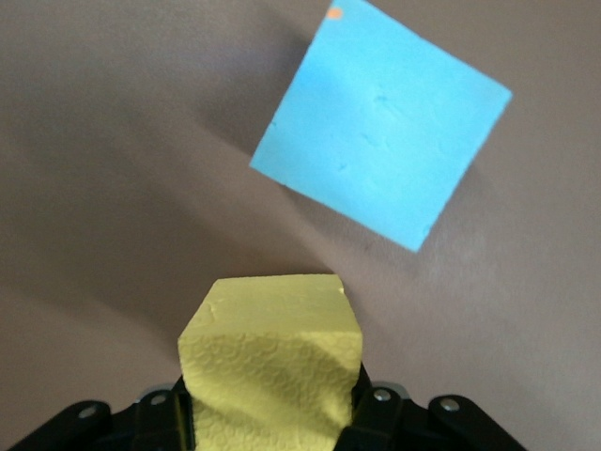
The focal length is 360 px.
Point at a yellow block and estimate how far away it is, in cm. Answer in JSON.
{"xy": [269, 345], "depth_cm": 11.4}
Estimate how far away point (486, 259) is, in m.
0.18
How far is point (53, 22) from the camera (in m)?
0.15
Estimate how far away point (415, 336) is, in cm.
18.5
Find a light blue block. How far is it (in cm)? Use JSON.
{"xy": [380, 124], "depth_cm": 11.1}
